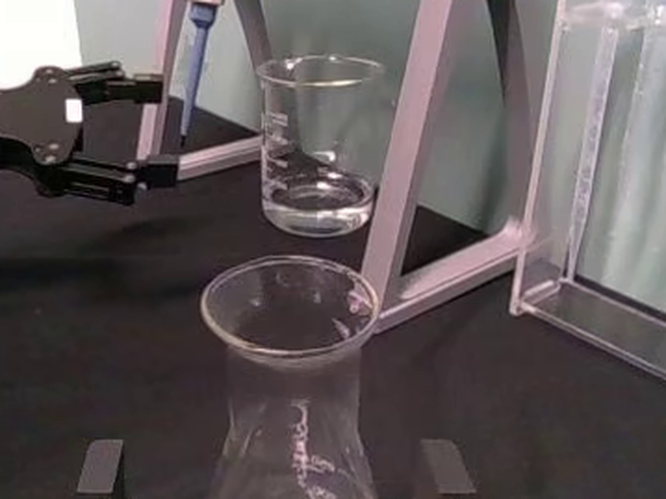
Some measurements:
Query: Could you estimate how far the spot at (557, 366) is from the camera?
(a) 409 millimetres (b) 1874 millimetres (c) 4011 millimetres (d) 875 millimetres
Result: (a) 409 millimetres
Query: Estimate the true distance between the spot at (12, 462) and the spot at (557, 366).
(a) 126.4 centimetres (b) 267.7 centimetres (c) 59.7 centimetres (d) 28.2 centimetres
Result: (d) 28.2 centimetres
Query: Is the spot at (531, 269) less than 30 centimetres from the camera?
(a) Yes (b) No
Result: (b) No
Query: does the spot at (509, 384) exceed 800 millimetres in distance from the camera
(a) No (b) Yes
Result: (a) No
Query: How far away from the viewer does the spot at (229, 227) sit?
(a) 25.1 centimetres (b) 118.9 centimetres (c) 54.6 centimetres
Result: (c) 54.6 centimetres
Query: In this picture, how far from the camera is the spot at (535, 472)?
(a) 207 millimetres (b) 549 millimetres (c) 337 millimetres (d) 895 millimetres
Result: (c) 337 millimetres
